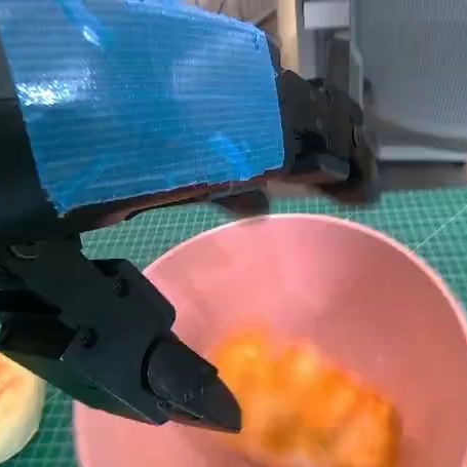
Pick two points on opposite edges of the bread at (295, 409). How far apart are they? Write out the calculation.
Real span ≈ 11.1 cm
Opposite edges: (216, 365), (396, 465)
Span in the image = √((396 - 216)² + (465 - 365)²) = 206 px
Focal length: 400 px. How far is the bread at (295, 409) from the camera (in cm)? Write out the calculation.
Depth = focal length · real span / span in the image = 400 · 11.1 / 206 = 21.6 cm
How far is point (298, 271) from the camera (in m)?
0.294
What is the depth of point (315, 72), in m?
1.316
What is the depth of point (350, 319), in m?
0.285
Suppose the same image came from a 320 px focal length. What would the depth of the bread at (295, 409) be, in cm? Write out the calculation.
Depth = focal length · real span / span in the image = 320 · 11.1 / 206 = 17.2 cm
